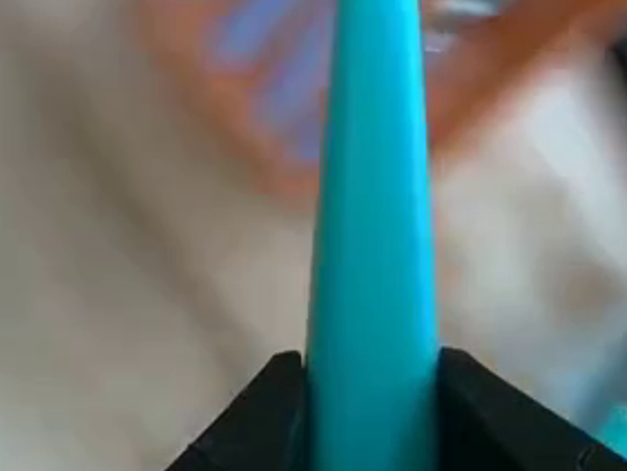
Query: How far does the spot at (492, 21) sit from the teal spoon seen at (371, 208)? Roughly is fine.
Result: 0.25 m
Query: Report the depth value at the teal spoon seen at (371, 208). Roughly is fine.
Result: 0.10 m
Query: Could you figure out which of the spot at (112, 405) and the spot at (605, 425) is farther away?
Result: The spot at (605, 425)
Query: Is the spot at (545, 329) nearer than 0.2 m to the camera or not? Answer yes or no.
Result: No
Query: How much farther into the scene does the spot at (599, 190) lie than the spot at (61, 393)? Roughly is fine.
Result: 0.10 m
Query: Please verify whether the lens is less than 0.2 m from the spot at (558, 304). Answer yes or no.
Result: No
